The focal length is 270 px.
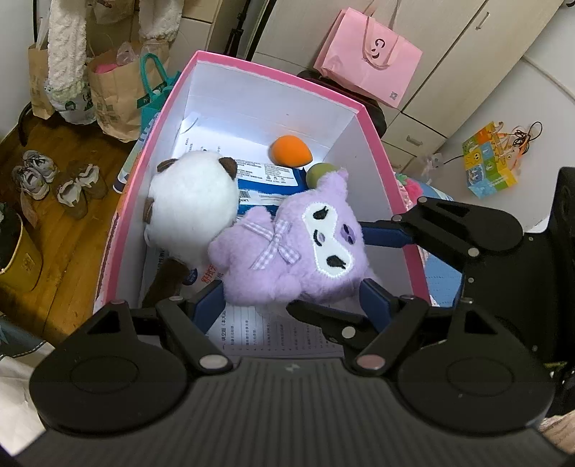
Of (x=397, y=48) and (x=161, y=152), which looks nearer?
(x=161, y=152)

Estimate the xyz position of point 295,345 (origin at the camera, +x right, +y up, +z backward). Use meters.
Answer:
(0.004, -0.112, -0.225)

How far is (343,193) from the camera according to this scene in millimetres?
197

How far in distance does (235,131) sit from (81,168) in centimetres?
92.2

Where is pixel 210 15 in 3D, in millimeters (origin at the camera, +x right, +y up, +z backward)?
(-311, 806, -784)

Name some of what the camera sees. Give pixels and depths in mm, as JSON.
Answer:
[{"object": "white round plush", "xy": [194, 205], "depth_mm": 172}, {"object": "purple plush toy", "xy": [295, 248], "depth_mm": 154}, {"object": "pink bag", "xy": [370, 61], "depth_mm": 754}, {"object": "pink box", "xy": [273, 77], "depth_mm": 261}, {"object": "orange sponge", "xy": [289, 151], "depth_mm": 313}]

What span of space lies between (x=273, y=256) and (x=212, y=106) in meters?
0.222

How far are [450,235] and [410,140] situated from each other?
1.235 m

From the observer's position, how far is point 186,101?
0.894 ft

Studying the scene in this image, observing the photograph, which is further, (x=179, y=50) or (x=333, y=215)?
(x=179, y=50)

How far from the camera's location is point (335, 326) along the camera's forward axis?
0.446 ft

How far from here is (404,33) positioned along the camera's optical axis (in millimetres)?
741

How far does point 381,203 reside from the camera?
0.243 metres

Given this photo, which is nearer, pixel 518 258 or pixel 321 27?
pixel 518 258

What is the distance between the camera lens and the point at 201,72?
246 mm

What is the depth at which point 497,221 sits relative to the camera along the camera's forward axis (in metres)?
0.139

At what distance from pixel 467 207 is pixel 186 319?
0.184 meters

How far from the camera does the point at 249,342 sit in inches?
8.30
